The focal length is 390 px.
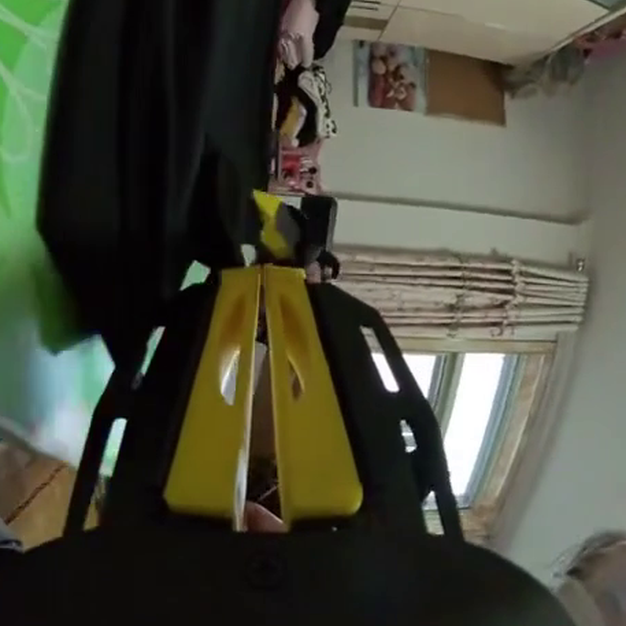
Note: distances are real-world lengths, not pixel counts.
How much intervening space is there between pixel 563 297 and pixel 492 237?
30.75 inches

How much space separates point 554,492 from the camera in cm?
295.1

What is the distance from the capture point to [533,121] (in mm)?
2767

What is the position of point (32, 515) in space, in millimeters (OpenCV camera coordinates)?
(-565, 448, 609)

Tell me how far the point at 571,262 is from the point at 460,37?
2.00 m

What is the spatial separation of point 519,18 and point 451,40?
58.7cm

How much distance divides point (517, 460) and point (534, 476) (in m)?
0.23

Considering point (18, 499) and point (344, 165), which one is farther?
point (344, 165)

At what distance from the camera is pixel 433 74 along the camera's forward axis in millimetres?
2656

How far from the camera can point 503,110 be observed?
2.74 metres

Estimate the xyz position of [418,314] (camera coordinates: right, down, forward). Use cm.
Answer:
(76.5, 1.8, 276.6)

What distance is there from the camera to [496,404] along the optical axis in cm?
355.2

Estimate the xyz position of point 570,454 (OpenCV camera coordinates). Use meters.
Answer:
(2.242, 1.224, 2.861)

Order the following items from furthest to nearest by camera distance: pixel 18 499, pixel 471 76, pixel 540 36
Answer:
pixel 471 76 → pixel 540 36 → pixel 18 499

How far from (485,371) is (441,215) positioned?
1.56m

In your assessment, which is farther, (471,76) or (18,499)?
(471,76)

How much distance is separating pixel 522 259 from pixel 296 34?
244.7cm

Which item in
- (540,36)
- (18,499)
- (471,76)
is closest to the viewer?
(18,499)

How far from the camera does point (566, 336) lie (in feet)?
9.79

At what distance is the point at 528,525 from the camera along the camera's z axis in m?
3.17

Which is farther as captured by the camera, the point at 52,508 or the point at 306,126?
the point at 306,126

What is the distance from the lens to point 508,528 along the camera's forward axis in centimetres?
342.6

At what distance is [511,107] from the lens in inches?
107.81
